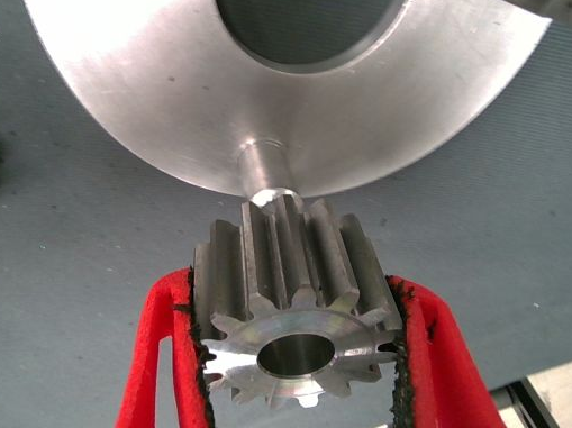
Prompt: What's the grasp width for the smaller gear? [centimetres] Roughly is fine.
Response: Something like 4 cm.

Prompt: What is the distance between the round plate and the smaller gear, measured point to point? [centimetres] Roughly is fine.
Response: The distance is about 8 cm.

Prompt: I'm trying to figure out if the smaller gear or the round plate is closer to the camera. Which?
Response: It's the smaller gear.

